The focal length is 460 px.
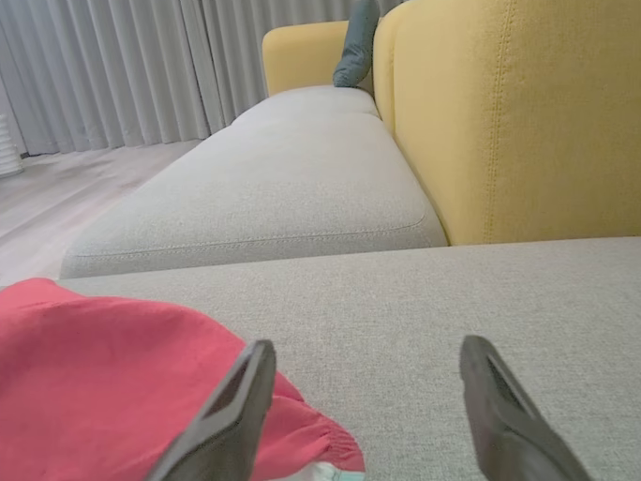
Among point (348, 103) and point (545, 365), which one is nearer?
point (545, 365)

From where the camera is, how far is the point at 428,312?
312mm

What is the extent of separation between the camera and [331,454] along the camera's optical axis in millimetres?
166

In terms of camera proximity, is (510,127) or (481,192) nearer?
(510,127)

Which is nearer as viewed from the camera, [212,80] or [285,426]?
[285,426]

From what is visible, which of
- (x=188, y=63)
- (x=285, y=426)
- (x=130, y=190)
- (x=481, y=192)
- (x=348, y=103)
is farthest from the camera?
(x=188, y=63)

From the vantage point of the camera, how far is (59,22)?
12.084 ft

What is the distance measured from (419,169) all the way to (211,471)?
0.914m

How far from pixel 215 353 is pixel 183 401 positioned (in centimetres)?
2.2

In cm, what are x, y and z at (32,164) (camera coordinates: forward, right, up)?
(362.5, -208.2, 53.4)

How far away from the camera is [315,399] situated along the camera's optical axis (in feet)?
0.794

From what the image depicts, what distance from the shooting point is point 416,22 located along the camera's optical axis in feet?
3.464

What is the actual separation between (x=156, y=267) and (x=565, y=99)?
1.785ft

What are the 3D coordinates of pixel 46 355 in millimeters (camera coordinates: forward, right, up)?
(195, -114, -48)

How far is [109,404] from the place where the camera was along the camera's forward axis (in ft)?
0.603

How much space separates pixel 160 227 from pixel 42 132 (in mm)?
3887

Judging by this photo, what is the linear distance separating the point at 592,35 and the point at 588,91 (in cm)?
5.3

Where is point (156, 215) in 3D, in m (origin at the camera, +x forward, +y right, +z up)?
(0.714, -0.240, 0.034)

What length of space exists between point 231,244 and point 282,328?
0.347 metres

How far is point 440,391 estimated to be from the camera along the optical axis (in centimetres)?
23.6

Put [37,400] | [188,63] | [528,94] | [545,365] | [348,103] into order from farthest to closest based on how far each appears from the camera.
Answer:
[188,63], [348,103], [528,94], [545,365], [37,400]

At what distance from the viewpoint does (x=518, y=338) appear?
0.898ft

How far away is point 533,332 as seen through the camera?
278 millimetres
